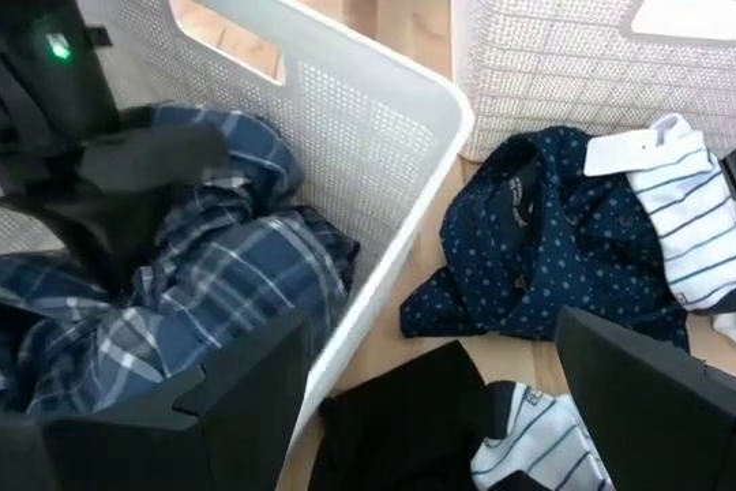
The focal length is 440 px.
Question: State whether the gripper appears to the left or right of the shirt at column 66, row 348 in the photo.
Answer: right

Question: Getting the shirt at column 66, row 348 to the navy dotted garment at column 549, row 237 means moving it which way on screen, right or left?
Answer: right

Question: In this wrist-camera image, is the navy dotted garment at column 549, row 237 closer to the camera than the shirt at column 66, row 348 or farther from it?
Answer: farther

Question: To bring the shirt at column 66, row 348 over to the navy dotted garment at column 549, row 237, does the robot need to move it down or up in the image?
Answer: up

